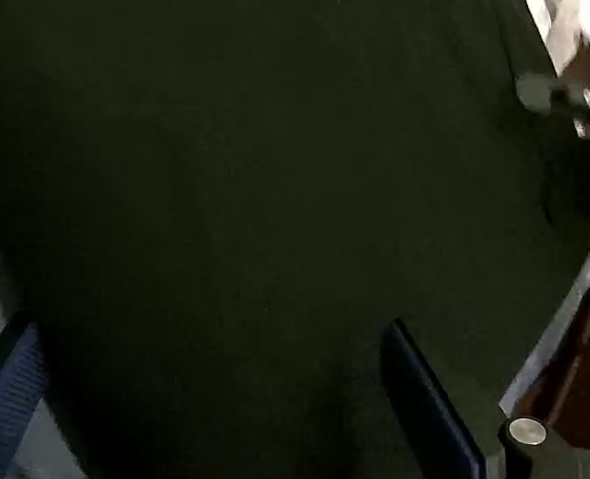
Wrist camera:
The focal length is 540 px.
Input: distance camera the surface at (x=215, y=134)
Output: around 5.6 inches
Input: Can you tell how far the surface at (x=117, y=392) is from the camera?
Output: around 4.3 inches
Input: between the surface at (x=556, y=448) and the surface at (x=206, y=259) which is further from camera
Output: the surface at (x=206, y=259)
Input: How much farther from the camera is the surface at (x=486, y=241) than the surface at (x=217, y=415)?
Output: around 3.7 inches
